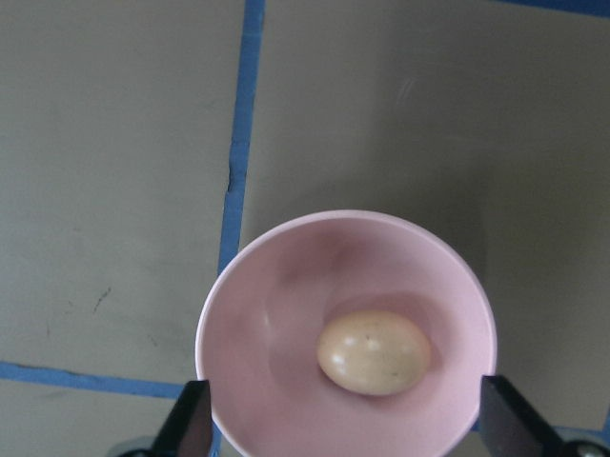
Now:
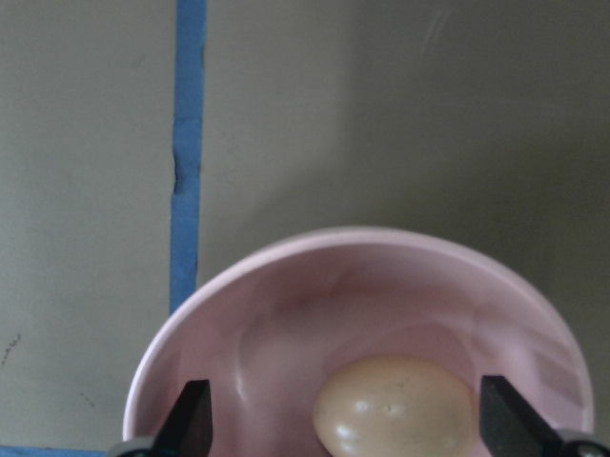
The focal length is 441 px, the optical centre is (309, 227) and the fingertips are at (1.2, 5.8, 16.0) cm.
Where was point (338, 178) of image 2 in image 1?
[339, 186]
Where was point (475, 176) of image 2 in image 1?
[432, 188]
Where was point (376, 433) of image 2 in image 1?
[360, 360]
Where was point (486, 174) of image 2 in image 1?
[440, 187]
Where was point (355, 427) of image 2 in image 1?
[344, 356]
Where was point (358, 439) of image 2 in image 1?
[347, 364]
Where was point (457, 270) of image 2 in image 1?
[415, 247]
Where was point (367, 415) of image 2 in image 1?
[353, 347]
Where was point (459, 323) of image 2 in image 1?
[419, 288]
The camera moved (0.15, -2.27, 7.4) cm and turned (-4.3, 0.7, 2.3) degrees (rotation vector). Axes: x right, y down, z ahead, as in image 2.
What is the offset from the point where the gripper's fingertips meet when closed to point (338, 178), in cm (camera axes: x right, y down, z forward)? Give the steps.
Same point in image 1: (339, 186)
Lens distortion: small
With the camera's turn undone = (339, 186) rotated by (4.3, -0.7, -2.3) degrees = (332, 151)
Disparity in y = 151 - 178 = -27 px
Pixels from centre = 151 - 227 = -76 px
Depth = (focal length * move down - pixels from centre * move ahead) / disparity = (441 * (-2.27) - (-76) * 7.4) / (-27) = (-1001.07 - (-562.4)) / (-27) = -438.67 / (-27) = 16.2 cm
Right of the camera = (x - centre x) * depth / focal length = (338 - 309) * 16.2 / 441 = 1.1 cm
Down from the camera = (y - centre y) * depth / focal length = (178 - 227) * 16.2 / 441 = -1.8 cm
Offset = (right, down, depth) - fingertips = (1.1, -1.8, 16.2) - (1.2, 5.8, 16.0) = (-0.1, -7.6, 0.2) cm
Between the fingers? no
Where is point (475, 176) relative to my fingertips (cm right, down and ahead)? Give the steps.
Same point in image 1: (432, 188)
Lens distortion: small
With the camera's turn undone = (432, 188) rotated by (4.3, -0.7, -2.3) degrees = (425, 150)
Disparity in x = 425 - 475 = -50 px
Pixels from centre = 425 - 309 = 116 px
Depth = (focal length * move right - pixels from centre * move ahead) / disparity = (441 * 0.15 - 116 * 7.4) / (-50) = (66.15 - 858.4) / (-50) = -792.25 / (-50) = 15.8 cm
Right of the camera = (x - centre x) * depth / focal length = (475 - 309) * 15.8 / 441 = 5.9 cm
Down from the camera = (y - centre y) * depth / focal length = (176 - 227) * 15.8 / 441 = -1.8 cm
Offset = (right, down, depth) - fingertips = (5.9, -1.8, 15.8) - (1.2, 5.8, 16.0) = (4.7, -7.6, -0.2) cm
Between the fingers? no
